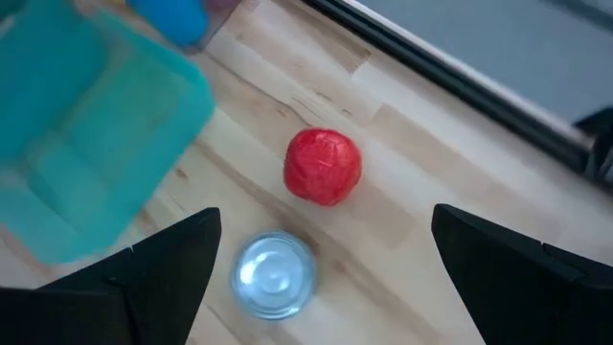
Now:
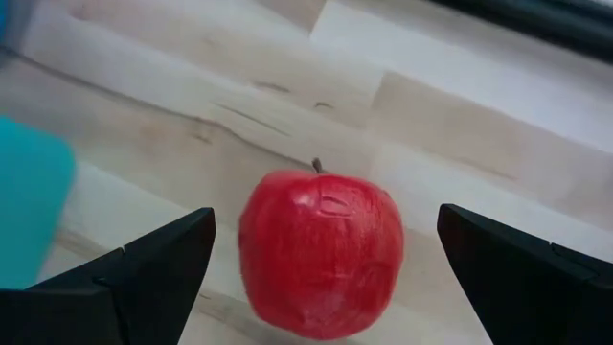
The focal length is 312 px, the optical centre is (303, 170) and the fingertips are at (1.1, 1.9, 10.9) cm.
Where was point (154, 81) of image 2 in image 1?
[265, 79]
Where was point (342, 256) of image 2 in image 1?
[329, 157]
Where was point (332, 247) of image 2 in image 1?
[326, 152]
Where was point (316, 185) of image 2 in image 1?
[326, 132]
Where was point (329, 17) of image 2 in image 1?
[363, 70]
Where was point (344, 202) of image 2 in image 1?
[336, 140]
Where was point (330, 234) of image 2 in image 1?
[327, 148]
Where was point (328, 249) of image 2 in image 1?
[324, 152]
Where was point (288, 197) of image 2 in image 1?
[314, 133]
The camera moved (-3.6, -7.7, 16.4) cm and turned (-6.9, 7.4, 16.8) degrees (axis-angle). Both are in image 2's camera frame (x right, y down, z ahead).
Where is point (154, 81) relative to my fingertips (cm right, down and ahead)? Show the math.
Match in image 1: (265, 79)
Lens distortion: small
Without the rotation = (265, 79) rotated by (6.9, -7.4, -16.8) degrees = (189, 56)
Shift in x = 189 - 154 = 35 px
Pixels from centre = 189 - 303 = -114 px
Depth = (focal length * move right - pixels from centre * move ahead) / shift = (312 * (-3.6) - (-114) * 16.4) / 35 = (-1123.2 - (-1869.6)) / 35 = 746.4 / 35 = 21.3 cm
Right of the camera = (x - centre x) * depth / focal length = (154 - 303) * 21.3 / 312 = -10.2 cm
Down from the camera = (y - centre y) * depth / focal length = (81 - 170) * 21.3 / 312 = -6.1 cm
From the fingertips = (right, down, depth) - fingertips = (-10.2, -6.1, 21.3) - (1.1, 1.9, 10.9) = (-11.3, -8.0, 10.4) cm
Would closing now pinch that exact spot? no
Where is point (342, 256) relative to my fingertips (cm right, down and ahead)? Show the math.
Match in image 1: (329, 157)
Lens distortion: small
Without the rotation = (329, 157) rotated by (6.9, -7.4, -16.8) degrees = (279, 118)
Shift in y = 118 - 256 = -138 px
Pixels from centre = 118 - 170 = -52 px
Depth = (focal length * move down - pixels from centre * move ahead) / shift = (312 * (-7.7) - (-52) * 16.4) / (-138) = (-2402.4 - (-852.8)) / (-138) = -1549.6 / (-138) = 11.2 cm
Right of the camera = (x - centre x) * depth / focal length = (342 - 303) * 11.2 / 312 = 1.4 cm
Down from the camera = (y - centre y) * depth / focal length = (256 - 170) * 11.2 / 312 = 3.1 cm
From the fingertips = (right, down, depth) - fingertips = (1.4, 3.1, 11.2) - (1.1, 1.9, 10.9) = (0.3, 1.2, 0.3) cm
Would closing now pinch that exact spot? maybe
